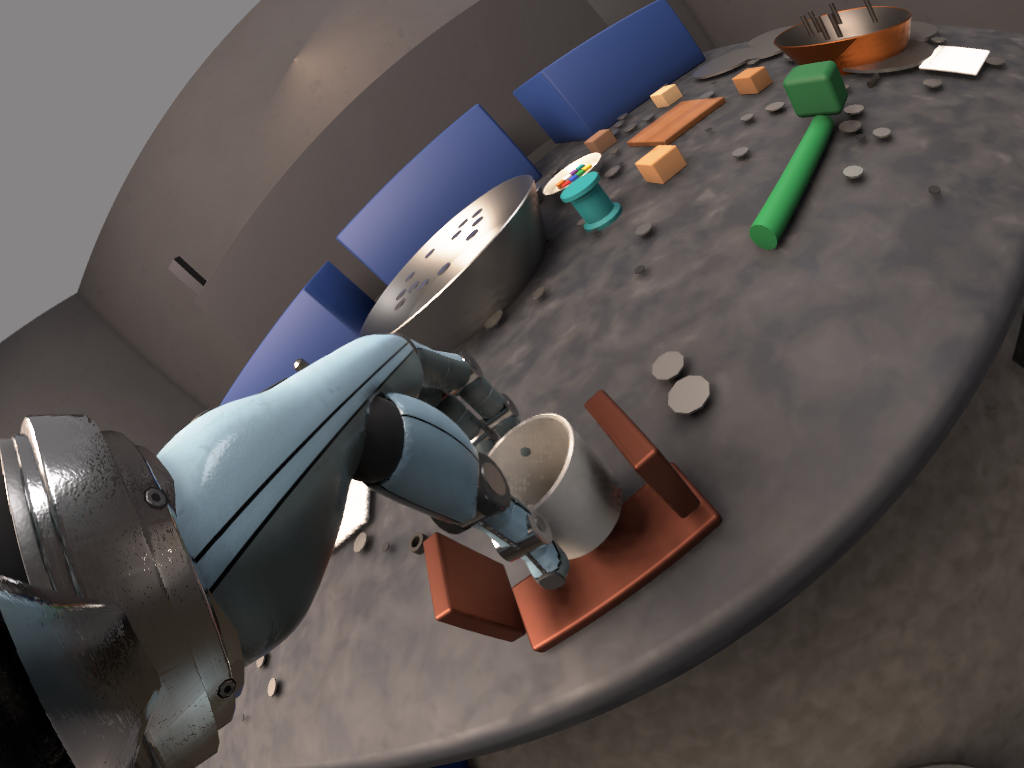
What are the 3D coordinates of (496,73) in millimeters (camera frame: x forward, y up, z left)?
(1068, 1021, 51)

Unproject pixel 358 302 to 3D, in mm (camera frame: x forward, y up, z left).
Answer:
(1088, 232, 437)

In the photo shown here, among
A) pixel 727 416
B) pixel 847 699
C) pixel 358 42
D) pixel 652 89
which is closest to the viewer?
pixel 727 416

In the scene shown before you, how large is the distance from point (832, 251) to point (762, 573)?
0.234m

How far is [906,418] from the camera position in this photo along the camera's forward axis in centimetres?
13.7

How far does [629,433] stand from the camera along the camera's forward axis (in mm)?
156

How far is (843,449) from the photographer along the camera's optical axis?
0.158 meters

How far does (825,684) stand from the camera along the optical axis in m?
0.458

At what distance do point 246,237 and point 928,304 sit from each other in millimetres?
1608

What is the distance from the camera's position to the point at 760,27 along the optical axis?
128.4cm

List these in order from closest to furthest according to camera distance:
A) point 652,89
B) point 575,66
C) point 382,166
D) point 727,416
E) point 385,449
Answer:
point 385,449, point 727,416, point 575,66, point 652,89, point 382,166

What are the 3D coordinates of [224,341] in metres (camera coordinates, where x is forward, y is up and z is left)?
(2.014, 0.255, 1.727)

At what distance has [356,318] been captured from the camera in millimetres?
1001

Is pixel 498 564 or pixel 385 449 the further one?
pixel 498 564

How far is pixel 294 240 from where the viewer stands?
120.0cm

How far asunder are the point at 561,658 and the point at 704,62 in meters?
1.244

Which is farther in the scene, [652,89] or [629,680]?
[652,89]

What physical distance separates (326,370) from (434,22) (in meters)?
2.279

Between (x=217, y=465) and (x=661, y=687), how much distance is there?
98.7 cm

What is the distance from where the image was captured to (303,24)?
1278 millimetres

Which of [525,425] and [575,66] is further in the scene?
[575,66]

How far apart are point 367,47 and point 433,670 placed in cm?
232.5

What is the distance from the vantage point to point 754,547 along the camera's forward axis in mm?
166
